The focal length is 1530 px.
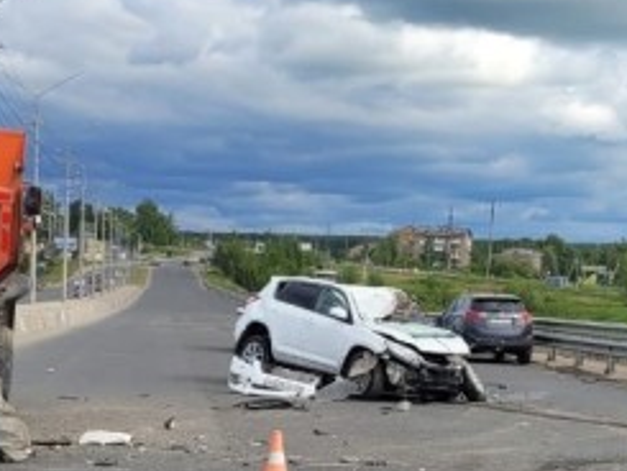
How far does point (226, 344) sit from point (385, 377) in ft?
64.8

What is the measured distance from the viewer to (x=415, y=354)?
2018 centimetres

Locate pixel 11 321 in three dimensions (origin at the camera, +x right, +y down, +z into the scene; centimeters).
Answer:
(-283, 81, 1458)

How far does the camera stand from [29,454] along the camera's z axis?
13004 mm

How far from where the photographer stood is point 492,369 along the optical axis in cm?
3199

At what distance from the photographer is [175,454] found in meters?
13.9

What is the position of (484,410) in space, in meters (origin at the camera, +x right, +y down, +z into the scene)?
(2.22, 2.27, 19.62)

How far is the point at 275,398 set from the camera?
65.9 feet

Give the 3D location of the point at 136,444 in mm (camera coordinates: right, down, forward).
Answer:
(-1656, 1971, 14512)

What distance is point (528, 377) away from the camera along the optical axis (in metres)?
29.7

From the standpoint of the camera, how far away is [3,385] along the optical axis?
46.5 feet

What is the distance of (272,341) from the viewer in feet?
74.2

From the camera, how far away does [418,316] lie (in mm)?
26466
